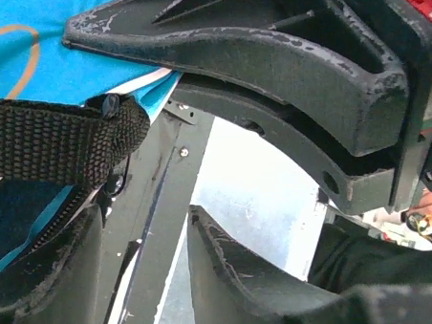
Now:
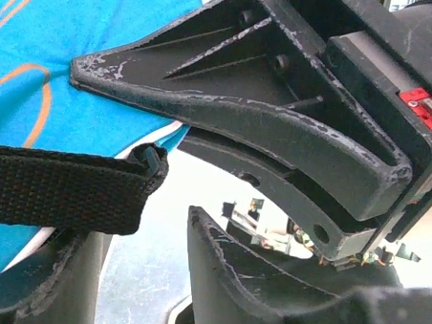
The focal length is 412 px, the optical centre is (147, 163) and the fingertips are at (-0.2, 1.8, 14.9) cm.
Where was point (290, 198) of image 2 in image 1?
[293, 142]
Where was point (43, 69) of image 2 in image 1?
[31, 29]
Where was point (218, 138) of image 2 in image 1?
[209, 81]
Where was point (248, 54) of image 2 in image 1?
out of view
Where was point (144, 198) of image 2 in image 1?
[99, 143]
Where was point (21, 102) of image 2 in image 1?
[4, 61]
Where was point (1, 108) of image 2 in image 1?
out of view
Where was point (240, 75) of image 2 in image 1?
[235, 8]
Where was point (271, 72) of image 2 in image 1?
out of view
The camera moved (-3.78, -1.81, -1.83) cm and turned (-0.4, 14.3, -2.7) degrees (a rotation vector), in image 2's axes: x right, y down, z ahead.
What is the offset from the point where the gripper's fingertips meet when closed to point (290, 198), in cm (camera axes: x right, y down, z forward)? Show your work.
In image 1: (293, 142)
Lens distortion: small
Corrected for the turn = (293, 142) rotated by (0.4, -14.3, 2.7) degrees = (185, 144)
Parallax in x = 185 - 290 = -105 px
Pixels from centre = 185 - 147 = 38 px
Depth = (focal length * move right - pixels from centre * move ahead) / parallax = (412 * (-3.78) - 38 * (-1.83)) / (-105) = (-1557.36 - (-69.54)) / (-105) = -1487.82 / (-105) = 14.2 cm
Right of the camera = (x - centre x) * depth / focal length = (290 - 147) * 14.2 / 412 = 4.9 cm
Down from the camera = (y - centre y) * depth / focal length = (198 - 163) * 14.2 / 412 = 1.2 cm
Offset = (right, down, depth) - fingertips = (4.9, 1.2, 14.2) - (-0.2, 1.8, 14.9) = (5.1, -0.6, -0.7) cm
Would closing now pinch that exact spot? no
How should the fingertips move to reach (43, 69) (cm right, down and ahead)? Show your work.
In image 1: (31, 29)
Lens distortion: small
Corrected for the turn = (31, 29) rotated by (0.4, -14.3, 2.7) degrees = (-84, 2)
Parallax in x = -84 - 43 = -127 px
Pixels from centre = -84 - 147 = -231 px
Depth = (focal length * move right - pixels from centre * move ahead) / parallax = (412 * (-3.78) - (-231) * (-1.83)) / (-127) = (-1557.36 - 422.73) / (-127) = -1980.09 / (-127) = 15.6 cm
Right of the camera = (x - centre x) * depth / focal length = (43 - 147) * 15.6 / 412 = -3.9 cm
Down from the camera = (y - centre y) * depth / focal length = (69 - 163) * 15.6 / 412 = -3.6 cm
Offset = (right, down, depth) - fingertips = (-3.9, -3.6, 15.6) - (-0.2, 1.8, 14.9) = (-3.7, -5.4, 0.7) cm
Would closing now pinch that exact spot? no
